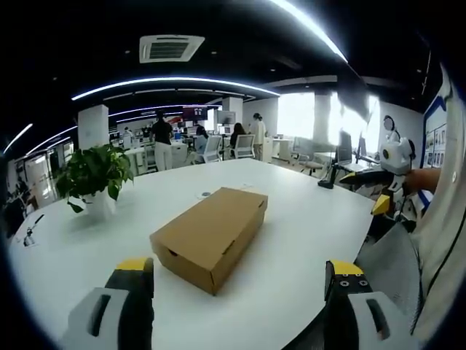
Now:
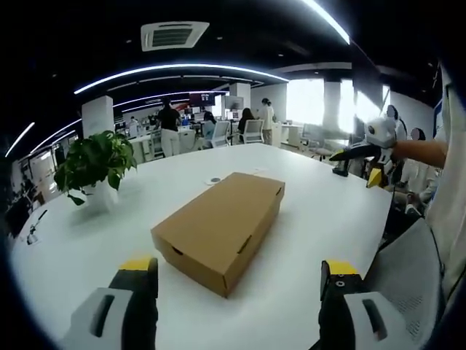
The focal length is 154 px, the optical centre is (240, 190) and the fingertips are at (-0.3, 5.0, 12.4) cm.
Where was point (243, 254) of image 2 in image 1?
[228, 255]
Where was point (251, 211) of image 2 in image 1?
[235, 221]
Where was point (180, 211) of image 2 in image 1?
[175, 221]
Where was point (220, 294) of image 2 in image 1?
[209, 292]
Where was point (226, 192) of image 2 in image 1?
[215, 205]
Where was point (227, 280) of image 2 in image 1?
[214, 277]
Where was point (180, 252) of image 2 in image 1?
[175, 253]
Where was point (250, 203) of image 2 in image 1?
[234, 214]
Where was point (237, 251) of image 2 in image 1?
[221, 253]
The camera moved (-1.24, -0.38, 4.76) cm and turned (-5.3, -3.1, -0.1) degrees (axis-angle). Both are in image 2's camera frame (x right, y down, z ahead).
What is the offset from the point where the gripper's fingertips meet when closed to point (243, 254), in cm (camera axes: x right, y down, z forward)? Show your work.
In image 1: (228, 255)
Lens distortion: too large to triangulate
Estimated depth ≈ 21.6 cm
Right of the camera ≈ 0.5 cm
Down from the camera ≈ 9.5 cm
Offset = (right, down, depth) − fingertips = (0.5, 9.5, 21.6) − (-0.3, 5.0, 12.4) = (0.8, 4.5, 9.2) cm
Would closing now pinch that exact spot? no
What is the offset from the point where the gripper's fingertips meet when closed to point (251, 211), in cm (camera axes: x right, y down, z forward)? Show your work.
In image 1: (235, 221)
Lens distortion: small
Without the rotation = (235, 221) rotated by (5.3, 3.1, 0.1) degrees = (243, 206)
Parallax in x = 243 − 251 = -8 px, too small to triangulate
Estimated depth ≈ 28.4 cm
Right of the camera = (x − centre x) × depth ÷ focal length = (251 − 240) × 28.4 ÷ 154 = 2.0 cm
Down from the camera = (y − centre y) × depth ÷ focal length = (211 − 190) × 28.4 ÷ 154 = 3.9 cm
Offset = (right, down, depth) − fingertips = (2.0, 3.9, 28.4) − (-0.3, 5.0, 12.4) = (2.3, -1.1, 16.0) cm
Would closing now pinch that exact spot? no
